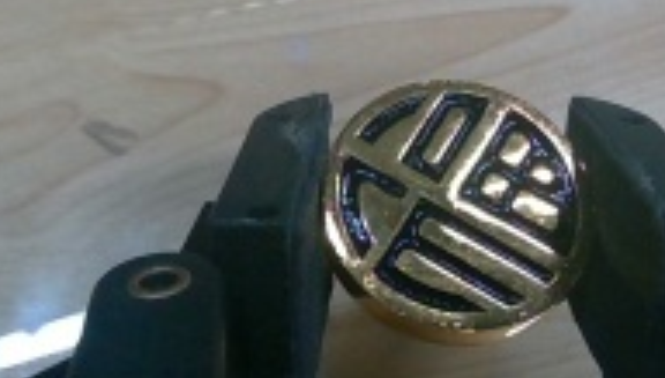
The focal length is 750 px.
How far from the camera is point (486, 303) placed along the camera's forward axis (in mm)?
82

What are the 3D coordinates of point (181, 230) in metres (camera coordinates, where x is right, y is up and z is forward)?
(-0.025, -0.007, 0.129)

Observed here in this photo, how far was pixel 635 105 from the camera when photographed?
5.63 inches

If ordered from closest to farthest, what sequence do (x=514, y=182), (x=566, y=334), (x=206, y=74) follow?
(x=514, y=182)
(x=566, y=334)
(x=206, y=74)

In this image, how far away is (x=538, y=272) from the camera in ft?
0.275

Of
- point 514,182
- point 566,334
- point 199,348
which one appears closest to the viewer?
point 199,348

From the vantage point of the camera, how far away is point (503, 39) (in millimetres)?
149

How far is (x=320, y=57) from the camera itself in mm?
146

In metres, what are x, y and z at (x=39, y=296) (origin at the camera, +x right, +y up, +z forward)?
(-0.046, -0.017, 0.124)

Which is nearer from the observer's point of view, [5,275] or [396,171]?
[396,171]

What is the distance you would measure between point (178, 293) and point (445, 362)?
0.061m

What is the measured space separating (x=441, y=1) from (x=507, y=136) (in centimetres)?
7.1

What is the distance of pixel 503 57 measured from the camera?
147mm

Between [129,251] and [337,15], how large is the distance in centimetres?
6.1

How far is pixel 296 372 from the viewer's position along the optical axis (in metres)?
0.078

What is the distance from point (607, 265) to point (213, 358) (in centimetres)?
4.7

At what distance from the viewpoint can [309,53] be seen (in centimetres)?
14.6

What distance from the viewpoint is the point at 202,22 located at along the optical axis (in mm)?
149

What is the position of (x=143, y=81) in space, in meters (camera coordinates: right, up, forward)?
(-0.035, 0.020, 0.142)

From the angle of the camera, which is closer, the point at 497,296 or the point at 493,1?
the point at 497,296

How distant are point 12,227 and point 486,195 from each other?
0.083 meters

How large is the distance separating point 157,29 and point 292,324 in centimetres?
8.9

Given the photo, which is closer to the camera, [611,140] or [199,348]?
[199,348]
